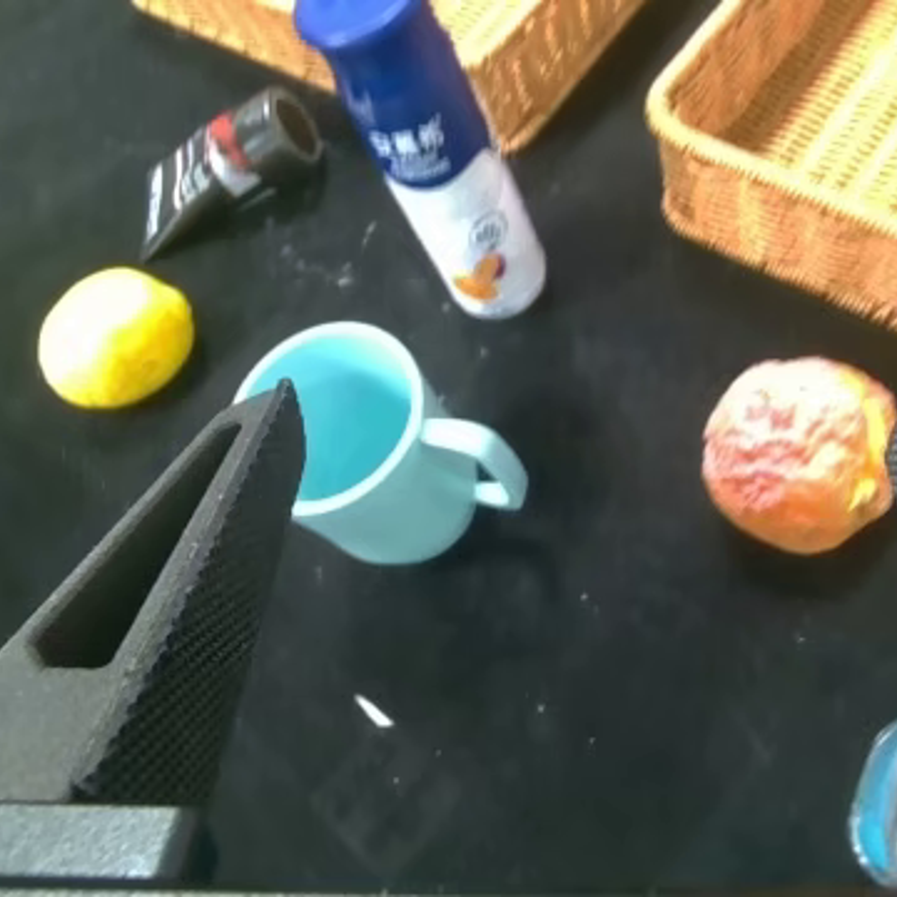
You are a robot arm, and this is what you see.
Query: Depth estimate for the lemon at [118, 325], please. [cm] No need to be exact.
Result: 42 cm
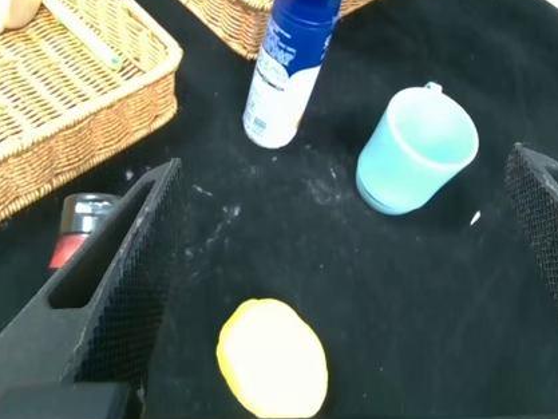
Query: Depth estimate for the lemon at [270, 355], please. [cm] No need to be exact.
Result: 26 cm
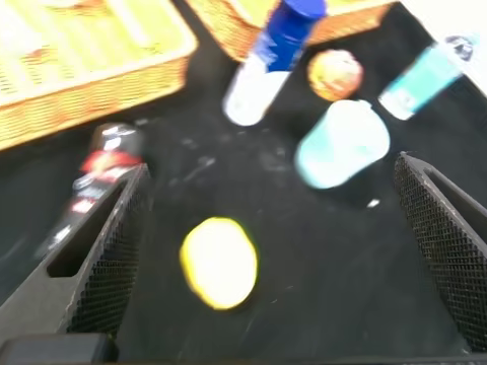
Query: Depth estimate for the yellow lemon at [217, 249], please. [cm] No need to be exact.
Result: 29 cm
